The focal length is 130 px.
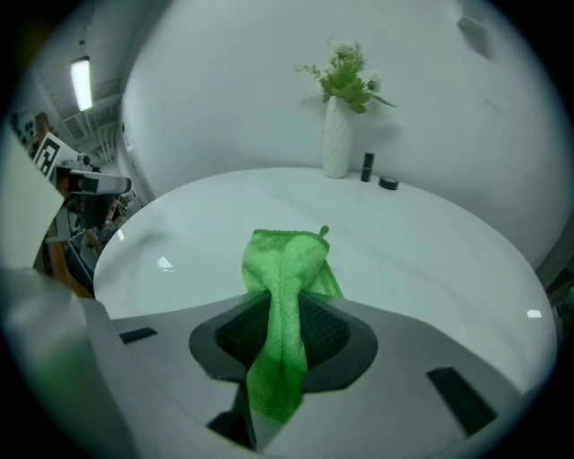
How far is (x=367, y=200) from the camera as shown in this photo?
0.782 ft

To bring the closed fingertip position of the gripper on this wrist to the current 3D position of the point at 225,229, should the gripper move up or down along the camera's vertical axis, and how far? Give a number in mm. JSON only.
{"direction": "up", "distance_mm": 49}

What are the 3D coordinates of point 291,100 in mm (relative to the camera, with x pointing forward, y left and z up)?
(348, -15, 415)

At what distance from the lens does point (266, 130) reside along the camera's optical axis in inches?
17.56

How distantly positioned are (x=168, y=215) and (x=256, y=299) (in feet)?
1.051

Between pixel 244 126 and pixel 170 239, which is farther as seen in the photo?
pixel 244 126

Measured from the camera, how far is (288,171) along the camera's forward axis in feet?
1.398

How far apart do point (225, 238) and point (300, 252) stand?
0.118 metres

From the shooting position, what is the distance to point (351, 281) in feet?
0.385

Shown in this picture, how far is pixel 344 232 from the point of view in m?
0.173

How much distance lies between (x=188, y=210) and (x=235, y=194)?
0.377ft

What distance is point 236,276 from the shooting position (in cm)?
13.3

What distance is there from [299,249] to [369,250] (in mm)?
90

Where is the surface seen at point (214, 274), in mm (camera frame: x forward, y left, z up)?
(135, 79, -53)

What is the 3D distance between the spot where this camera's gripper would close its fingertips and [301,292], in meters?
0.020

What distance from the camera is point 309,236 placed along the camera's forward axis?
5.01 inches

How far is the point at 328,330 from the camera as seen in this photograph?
69 millimetres

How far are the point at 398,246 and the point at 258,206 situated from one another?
22.9cm

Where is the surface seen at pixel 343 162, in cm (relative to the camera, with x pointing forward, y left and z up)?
(32.0, -15.1, 16.9)

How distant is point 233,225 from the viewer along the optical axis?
0.206 meters

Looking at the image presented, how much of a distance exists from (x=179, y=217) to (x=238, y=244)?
0.189 m

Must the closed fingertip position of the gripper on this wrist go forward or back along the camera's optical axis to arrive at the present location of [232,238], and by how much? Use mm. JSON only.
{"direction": "forward", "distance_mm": 74}

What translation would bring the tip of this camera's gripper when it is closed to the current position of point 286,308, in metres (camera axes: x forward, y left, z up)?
(-0.007, -0.007, -0.013)

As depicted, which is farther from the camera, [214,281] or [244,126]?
[244,126]

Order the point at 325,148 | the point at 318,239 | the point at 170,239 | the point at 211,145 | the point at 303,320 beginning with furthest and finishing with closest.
the point at 211,145
the point at 325,148
the point at 170,239
the point at 318,239
the point at 303,320

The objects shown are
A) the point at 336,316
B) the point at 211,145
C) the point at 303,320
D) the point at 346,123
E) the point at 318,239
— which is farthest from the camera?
the point at 211,145

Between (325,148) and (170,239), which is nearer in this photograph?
(170,239)
